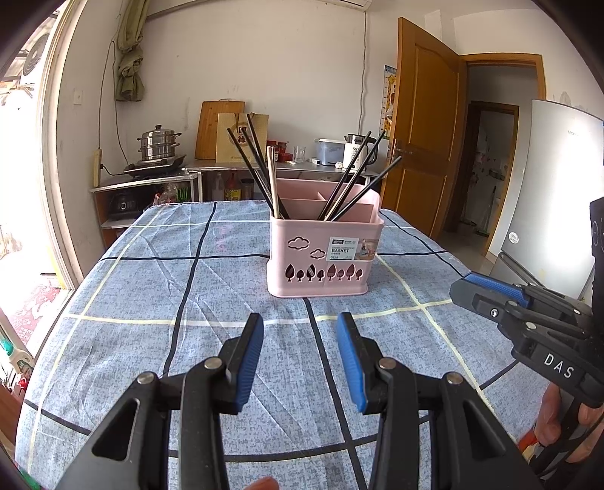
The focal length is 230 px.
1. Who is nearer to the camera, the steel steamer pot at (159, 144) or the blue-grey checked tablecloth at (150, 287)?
blue-grey checked tablecloth
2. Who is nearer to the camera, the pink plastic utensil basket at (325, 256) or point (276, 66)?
pink plastic utensil basket at (325, 256)
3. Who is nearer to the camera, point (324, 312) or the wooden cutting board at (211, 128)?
point (324, 312)
